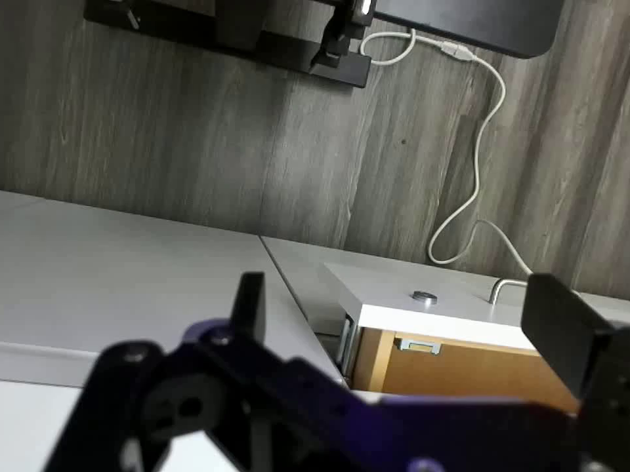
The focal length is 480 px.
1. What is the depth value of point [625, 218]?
Roughly 1425 millimetres from the viewpoint.
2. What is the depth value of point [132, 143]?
Roughly 1098 millimetres from the viewpoint.
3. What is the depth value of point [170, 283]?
Roughly 600 millimetres from the viewpoint.
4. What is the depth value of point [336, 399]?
Roughly 87 millimetres from the viewpoint.
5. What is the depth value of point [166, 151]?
Roughly 1116 millimetres from the viewpoint.
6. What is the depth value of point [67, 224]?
Roughly 826 millimetres from the viewpoint.
